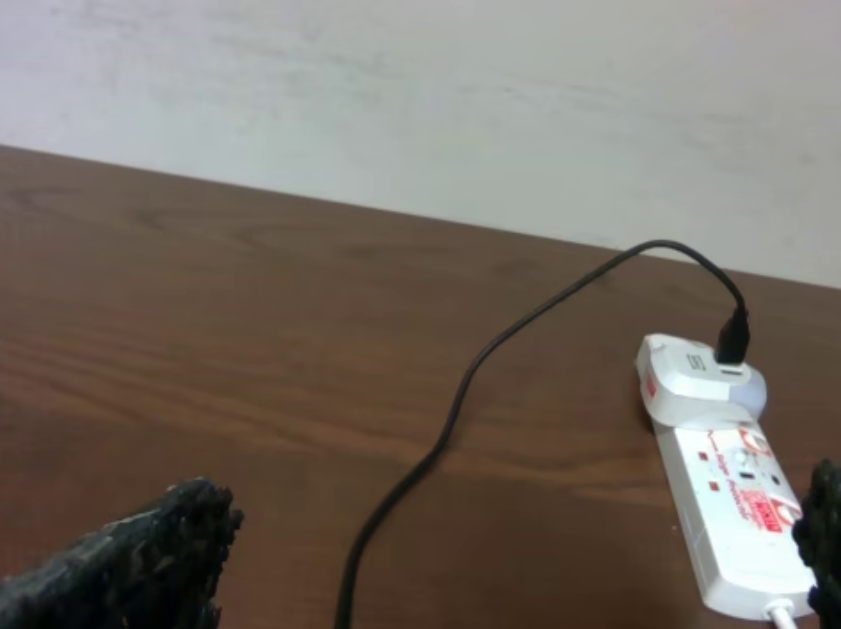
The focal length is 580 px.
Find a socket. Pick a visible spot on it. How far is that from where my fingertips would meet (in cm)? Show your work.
Where the fingertips would meet: at (498, 529), depth: about 9.5 cm
Socket: at (736, 498), depth: about 30.1 cm
Forward = object depth - fingertip depth = 30.1 - 9.5 = 20.6 cm
Right of the fingertips: about 12.5 cm
Down from the fingertips: about 6.0 cm
Straight-line distance = sqrt(forward^2 + right^2 + down^2) = sqrt(20.6^2 + 12.5^2 + 6.0^2) = 24.8 cm
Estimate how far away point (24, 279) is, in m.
0.409
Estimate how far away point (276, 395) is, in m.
0.349
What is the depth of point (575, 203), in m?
0.603
